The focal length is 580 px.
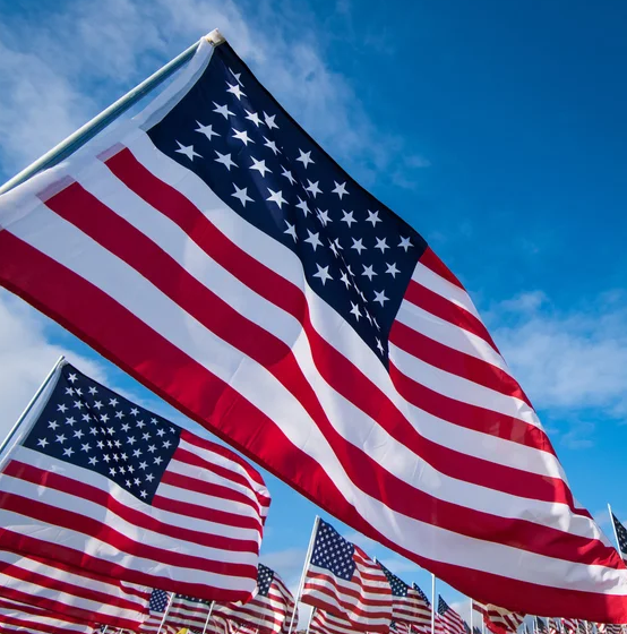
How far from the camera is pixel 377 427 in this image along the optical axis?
5.65 meters

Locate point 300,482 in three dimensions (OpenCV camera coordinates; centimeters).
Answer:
(-11, 136, 474)

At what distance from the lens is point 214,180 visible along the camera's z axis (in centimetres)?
519

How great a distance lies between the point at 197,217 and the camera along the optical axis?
494 centimetres

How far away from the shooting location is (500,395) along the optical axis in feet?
22.1

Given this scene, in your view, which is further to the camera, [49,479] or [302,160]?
[49,479]

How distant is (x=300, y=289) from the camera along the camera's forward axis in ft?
17.9

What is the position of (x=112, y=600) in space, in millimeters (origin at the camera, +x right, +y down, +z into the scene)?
(-4634, 6540, 13342)

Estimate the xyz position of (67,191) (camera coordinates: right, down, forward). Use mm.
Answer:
(-1743, -886, 4078)

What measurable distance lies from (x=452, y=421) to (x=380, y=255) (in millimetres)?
2064

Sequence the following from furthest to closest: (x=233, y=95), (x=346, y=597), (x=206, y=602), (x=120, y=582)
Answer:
(x=206, y=602) > (x=346, y=597) > (x=120, y=582) > (x=233, y=95)

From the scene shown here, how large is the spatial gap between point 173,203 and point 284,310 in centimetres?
134

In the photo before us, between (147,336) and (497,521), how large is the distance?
4127 mm

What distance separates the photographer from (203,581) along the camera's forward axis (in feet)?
35.0

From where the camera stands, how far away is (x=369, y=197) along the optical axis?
6.71m

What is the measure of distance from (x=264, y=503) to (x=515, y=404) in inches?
322

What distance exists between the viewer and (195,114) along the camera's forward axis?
17.2 feet

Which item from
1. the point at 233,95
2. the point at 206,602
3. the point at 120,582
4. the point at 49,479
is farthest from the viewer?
the point at 206,602

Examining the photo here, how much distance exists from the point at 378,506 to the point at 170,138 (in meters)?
3.79

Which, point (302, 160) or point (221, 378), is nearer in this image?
point (221, 378)

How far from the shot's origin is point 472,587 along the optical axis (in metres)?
5.75

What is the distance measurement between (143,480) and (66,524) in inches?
58.6
